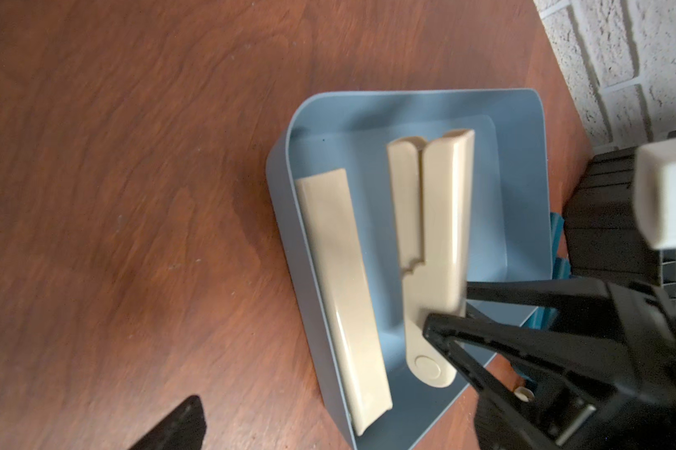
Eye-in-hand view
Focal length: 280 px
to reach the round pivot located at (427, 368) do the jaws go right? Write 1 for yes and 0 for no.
1

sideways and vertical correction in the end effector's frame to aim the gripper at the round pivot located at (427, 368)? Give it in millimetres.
right by 49, down by 49

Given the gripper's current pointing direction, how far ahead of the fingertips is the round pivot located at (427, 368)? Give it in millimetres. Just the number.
52

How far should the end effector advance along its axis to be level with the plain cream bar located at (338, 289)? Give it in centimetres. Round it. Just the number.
5

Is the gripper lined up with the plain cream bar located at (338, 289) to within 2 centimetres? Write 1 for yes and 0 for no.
1

